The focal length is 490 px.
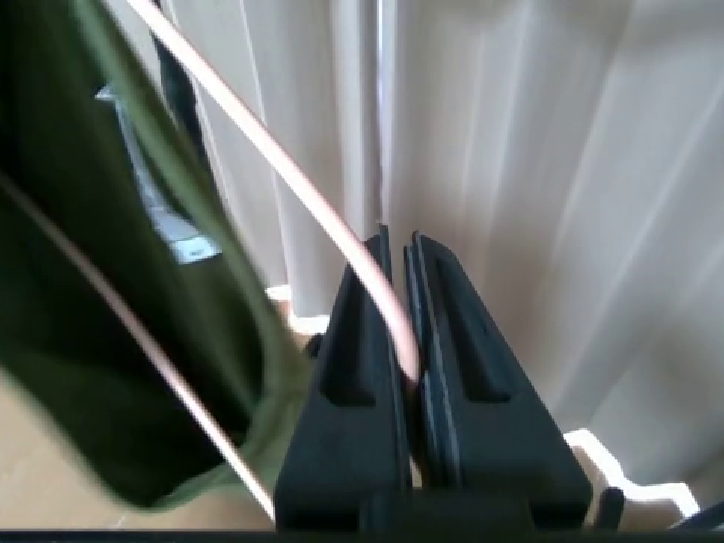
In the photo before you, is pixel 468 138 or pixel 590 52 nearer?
pixel 590 52

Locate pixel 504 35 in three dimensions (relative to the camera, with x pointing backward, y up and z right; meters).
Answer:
(-0.508, 0.245, 0.148)

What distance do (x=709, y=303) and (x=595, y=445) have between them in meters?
0.500

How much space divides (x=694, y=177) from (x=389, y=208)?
418 millimetres

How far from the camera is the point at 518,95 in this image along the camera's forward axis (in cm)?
55.0

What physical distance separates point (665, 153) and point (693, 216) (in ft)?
0.296

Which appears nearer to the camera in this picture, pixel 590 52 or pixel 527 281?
pixel 590 52

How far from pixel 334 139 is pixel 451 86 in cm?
21.5

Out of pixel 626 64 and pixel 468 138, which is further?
pixel 468 138

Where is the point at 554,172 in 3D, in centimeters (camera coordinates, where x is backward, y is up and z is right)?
(-60.2, 12.1, 23.6)

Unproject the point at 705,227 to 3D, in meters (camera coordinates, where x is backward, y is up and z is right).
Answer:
(-0.552, 0.050, 0.389)

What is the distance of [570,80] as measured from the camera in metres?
0.510

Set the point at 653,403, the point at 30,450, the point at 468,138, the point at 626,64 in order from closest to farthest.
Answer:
the point at 626,64 < the point at 468,138 < the point at 653,403 < the point at 30,450

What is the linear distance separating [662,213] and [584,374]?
1.273 ft

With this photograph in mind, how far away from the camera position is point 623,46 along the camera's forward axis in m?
0.462

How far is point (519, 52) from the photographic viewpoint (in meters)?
0.513

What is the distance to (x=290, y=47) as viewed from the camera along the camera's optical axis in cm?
65.0

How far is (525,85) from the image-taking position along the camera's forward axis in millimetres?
537

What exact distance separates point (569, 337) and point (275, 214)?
57.4cm

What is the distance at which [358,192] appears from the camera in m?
0.801

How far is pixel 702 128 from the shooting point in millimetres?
479

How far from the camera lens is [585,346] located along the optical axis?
79.7cm

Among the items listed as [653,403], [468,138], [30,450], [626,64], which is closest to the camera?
[626,64]
